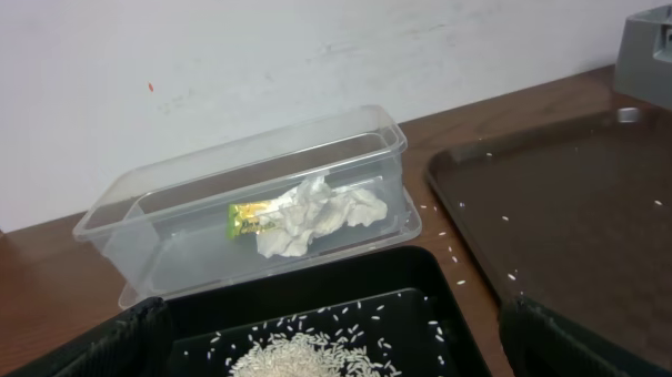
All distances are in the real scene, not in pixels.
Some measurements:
line length point x=544, y=70 to point x=9, y=312 ... 84.5 centimetres
point x=177, y=224 z-depth ... 35.5 centimetres
point x=198, y=294–point x=177, y=224 distance ... 8.4 centimetres
